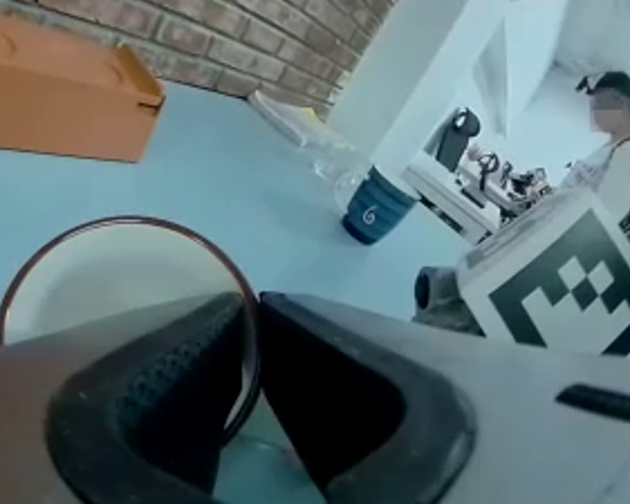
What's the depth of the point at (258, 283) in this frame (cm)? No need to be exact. 30 cm
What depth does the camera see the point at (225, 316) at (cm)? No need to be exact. 11 cm
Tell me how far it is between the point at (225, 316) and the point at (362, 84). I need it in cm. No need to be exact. 96 cm
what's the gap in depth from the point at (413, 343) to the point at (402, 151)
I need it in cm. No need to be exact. 103 cm
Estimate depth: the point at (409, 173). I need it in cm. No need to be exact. 135 cm
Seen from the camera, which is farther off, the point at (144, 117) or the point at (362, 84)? the point at (362, 84)
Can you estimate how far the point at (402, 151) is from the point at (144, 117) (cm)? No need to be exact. 99 cm
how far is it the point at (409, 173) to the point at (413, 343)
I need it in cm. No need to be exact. 135 cm
